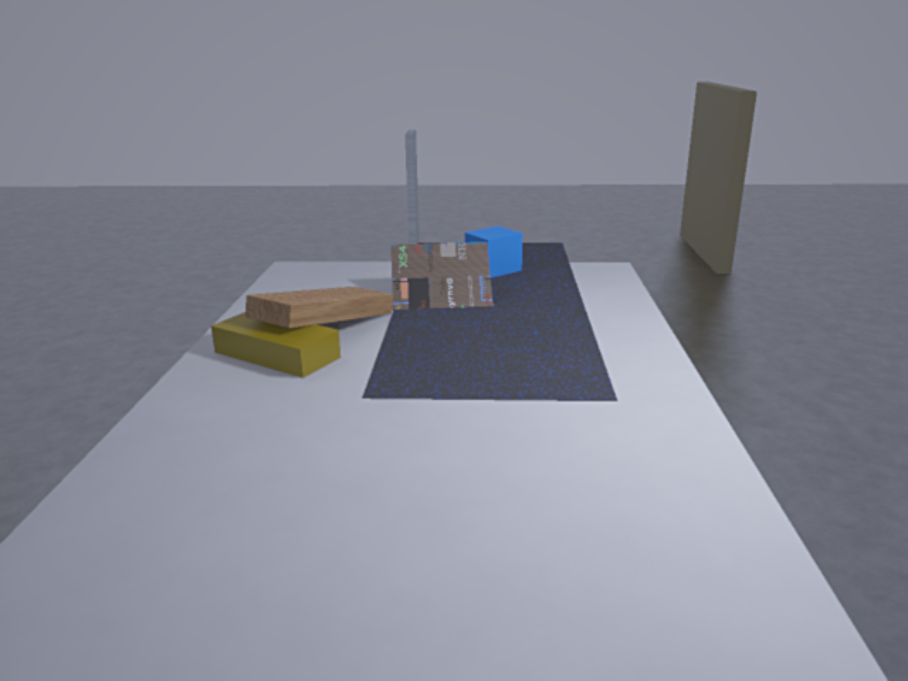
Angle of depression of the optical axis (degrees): 23
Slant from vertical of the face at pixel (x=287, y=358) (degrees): 0
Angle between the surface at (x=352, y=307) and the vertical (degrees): 1
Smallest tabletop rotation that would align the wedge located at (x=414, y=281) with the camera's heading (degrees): 86
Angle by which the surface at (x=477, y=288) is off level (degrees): 44
